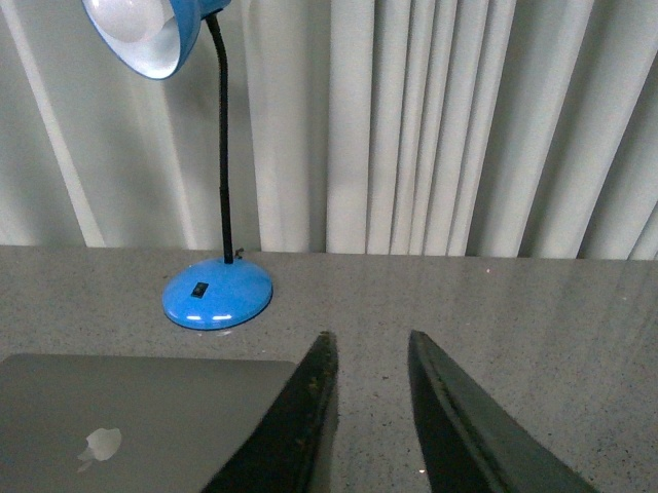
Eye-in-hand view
which is deeper the surface at x=122, y=228 or the surface at x=238, y=279 -> surface at x=122, y=228
Give me the depth of the surface at x=400, y=65. In cm, please. No need to be exact. Just the number. -> 47
What depth does the camera see the surface at x=569, y=107 at (cm)? No need to be exact. Just the number. -> 53
From the camera's point of view, is the surface at x=481, y=282 more than 40 cm away? Yes or no? -> Yes
the depth at the surface at x=206, y=162 (cm)? No need to be exact. Just the number. -> 57
Measure the surface at x=481, y=282 to the surface at x=122, y=228, straight line. In cm, please. No need to be exact. Just the number. -> 54
please estimate depth for the surface at x=547, y=197
In cm, please. No need to be exact. Just the number. -> 59
